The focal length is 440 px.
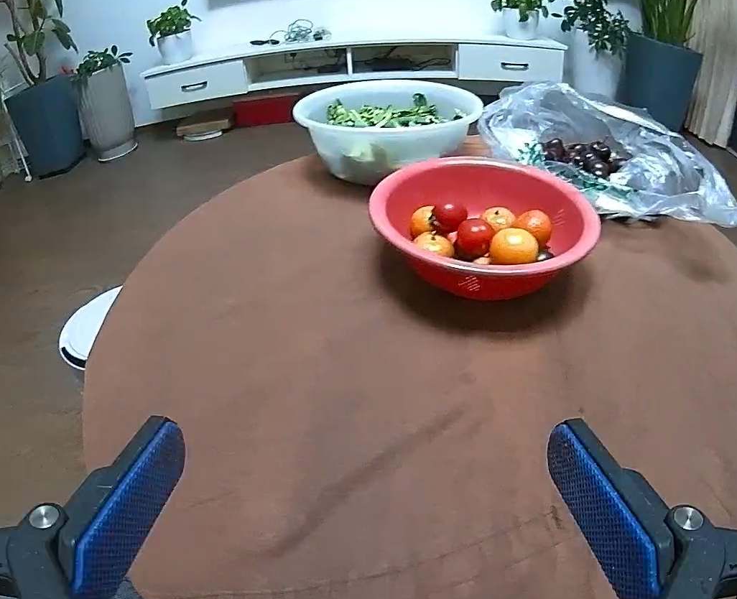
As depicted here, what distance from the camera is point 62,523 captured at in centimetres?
6.0

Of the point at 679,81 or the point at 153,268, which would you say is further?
the point at 679,81

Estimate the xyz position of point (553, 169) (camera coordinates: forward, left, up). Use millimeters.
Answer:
(429, -197, 138)

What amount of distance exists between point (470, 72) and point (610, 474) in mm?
2073

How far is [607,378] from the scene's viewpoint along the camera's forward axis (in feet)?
0.919

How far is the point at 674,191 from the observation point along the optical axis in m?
0.384

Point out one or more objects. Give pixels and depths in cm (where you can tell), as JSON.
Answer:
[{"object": "red bowl", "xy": [564, 256], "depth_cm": 29.5}, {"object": "crumpled clear plastic bag", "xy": [665, 174]}, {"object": "white basin", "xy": [435, 138], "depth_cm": 45.3}]

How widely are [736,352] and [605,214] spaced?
0.214 meters

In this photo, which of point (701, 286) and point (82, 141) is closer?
point (701, 286)

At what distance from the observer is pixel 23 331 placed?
1069mm

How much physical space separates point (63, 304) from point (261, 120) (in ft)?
4.538

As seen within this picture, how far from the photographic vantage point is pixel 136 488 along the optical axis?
0.262 feet

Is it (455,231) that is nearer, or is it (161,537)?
(161,537)

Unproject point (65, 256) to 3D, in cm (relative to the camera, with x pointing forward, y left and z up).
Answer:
(135.4, 111.8, 15.9)

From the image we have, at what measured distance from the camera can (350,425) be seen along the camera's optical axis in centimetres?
26.8

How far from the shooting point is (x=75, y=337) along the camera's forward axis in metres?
0.580

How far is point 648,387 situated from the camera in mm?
270

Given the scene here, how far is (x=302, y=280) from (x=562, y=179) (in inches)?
11.12
